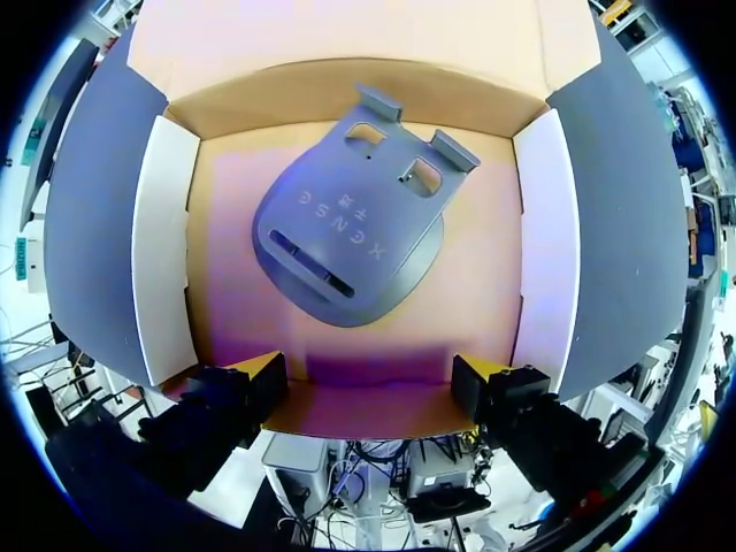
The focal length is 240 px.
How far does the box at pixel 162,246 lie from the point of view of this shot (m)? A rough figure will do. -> About 0.09 metres from the camera.
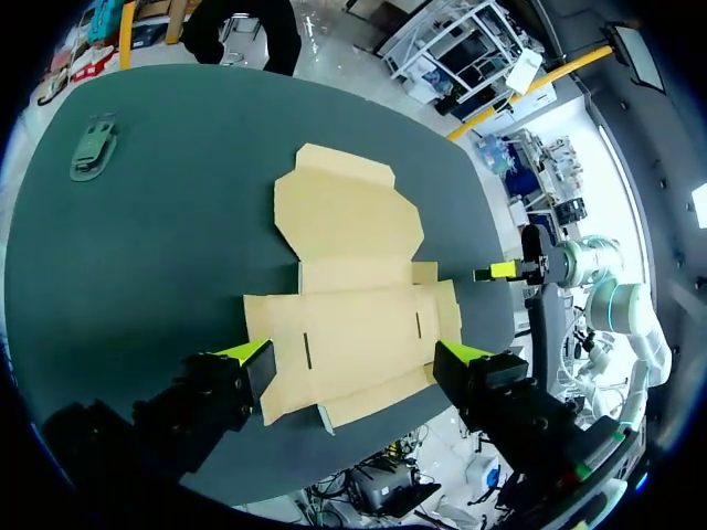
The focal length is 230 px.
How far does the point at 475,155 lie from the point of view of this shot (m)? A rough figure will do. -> About 2.99 metres from the camera.
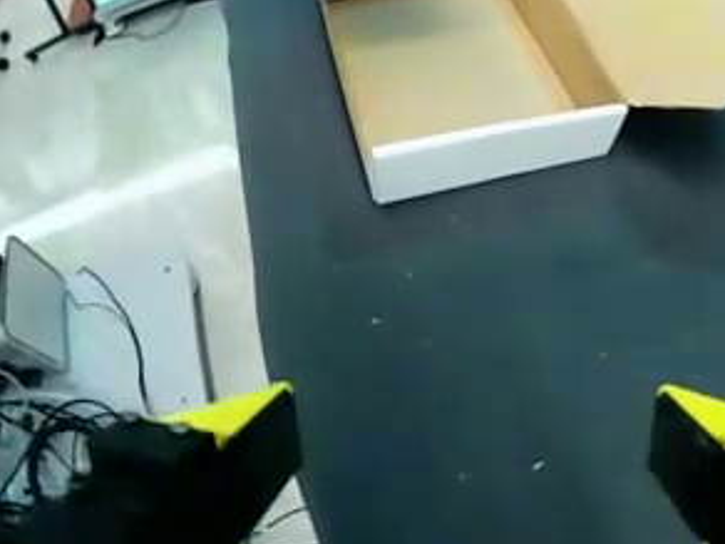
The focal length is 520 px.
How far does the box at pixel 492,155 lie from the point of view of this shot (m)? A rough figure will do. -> About 0.25 metres from the camera.
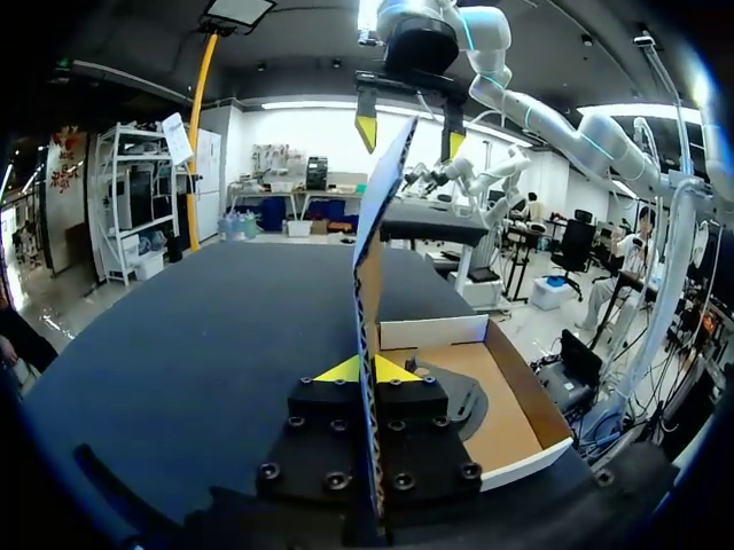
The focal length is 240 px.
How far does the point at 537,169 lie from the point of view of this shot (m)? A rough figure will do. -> About 4.63 metres from the camera.
